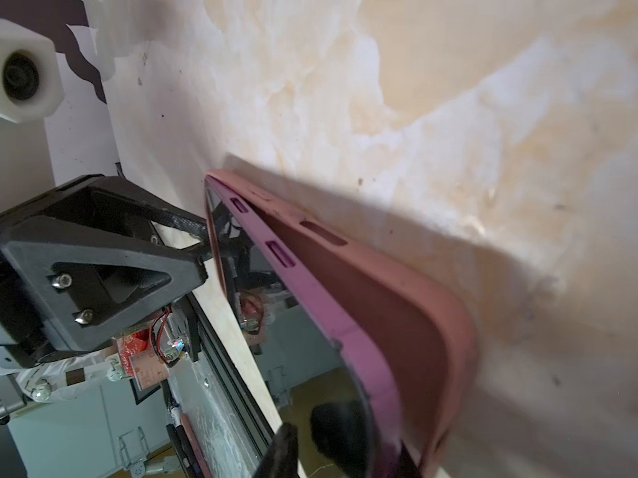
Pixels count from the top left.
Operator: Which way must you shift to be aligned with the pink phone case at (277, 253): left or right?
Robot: left
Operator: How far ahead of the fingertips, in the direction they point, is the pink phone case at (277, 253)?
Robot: 1.9 centimeters
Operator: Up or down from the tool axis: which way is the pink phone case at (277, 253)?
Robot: up
